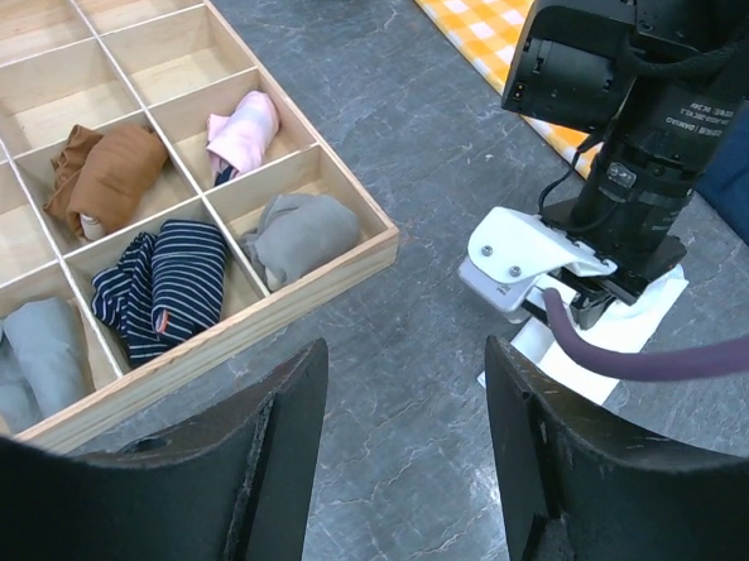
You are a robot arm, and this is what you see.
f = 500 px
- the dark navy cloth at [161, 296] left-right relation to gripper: Left.
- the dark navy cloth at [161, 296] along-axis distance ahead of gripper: 13.3 centimetres.
